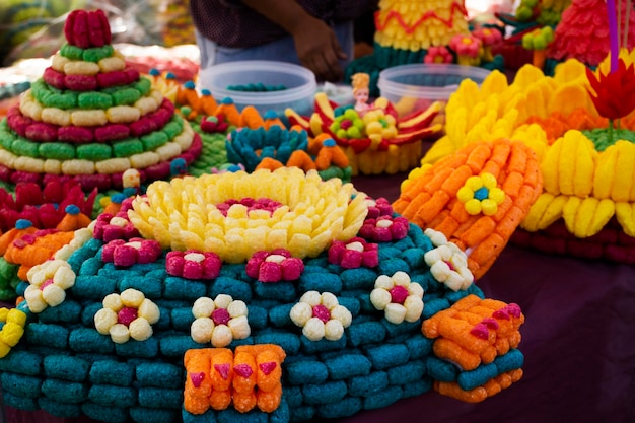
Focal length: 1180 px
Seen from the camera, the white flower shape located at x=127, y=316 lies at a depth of one hundred fourteen centimetres.
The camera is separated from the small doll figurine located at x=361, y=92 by one hundred eighty-three centimetres.
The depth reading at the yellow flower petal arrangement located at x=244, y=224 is one hundred twenty centimetres.
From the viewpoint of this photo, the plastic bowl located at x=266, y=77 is two hundred nine centimetres away.
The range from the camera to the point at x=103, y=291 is one hundred sixteen centimetres.
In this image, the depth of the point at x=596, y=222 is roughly one hundred forty-six centimetres.
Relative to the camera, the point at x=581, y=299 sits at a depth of one hundred forty-nine centimetres.
